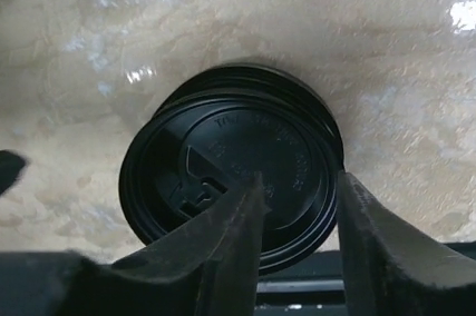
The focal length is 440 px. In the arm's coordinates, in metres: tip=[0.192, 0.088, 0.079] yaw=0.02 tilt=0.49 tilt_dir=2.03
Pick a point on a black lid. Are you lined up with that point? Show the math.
Black lid: at (239, 121)
Where the gripper would land: (317, 140)
Offset right in the image: about -0.033 m
Offset up in the image: about 0.006 m
Image right, in the arm's axes = (cos(yaw), sin(yaw)) = (cos(0.02), sin(0.02)) = (1.000, 0.020)
Image up, in the arm's axes = (-sin(yaw), cos(yaw)) = (-0.020, 1.000)
Move = offset right * image right + offset up * image up = -0.033 * (1.000, 0.020) + 0.006 * (-0.020, 1.000) = (-0.033, 0.005) m
Goal = tip + move = (0.192, 0.088) + (-0.033, 0.005) = (0.159, 0.093) m
Distance to move = sqrt((-0.033)^2 + 0.005^2) = 0.033 m
Lined up (within 0.02 m)? 0.033 >= 0.02, so no
